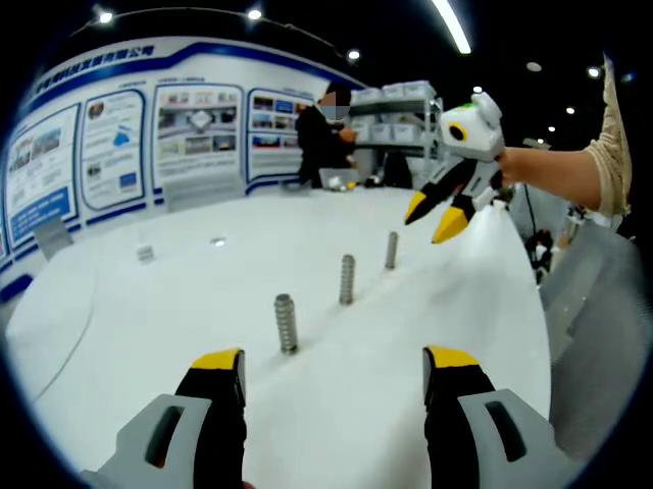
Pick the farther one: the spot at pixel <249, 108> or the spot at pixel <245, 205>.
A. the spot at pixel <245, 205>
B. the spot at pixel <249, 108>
B. the spot at pixel <249, 108>
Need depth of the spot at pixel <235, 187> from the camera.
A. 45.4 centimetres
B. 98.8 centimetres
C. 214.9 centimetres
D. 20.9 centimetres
B. 98.8 centimetres
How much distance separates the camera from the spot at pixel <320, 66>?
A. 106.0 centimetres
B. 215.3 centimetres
B. 215.3 centimetres
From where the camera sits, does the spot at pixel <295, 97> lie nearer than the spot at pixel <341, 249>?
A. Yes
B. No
B. No
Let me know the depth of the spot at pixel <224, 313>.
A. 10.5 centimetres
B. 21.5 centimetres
B. 21.5 centimetres
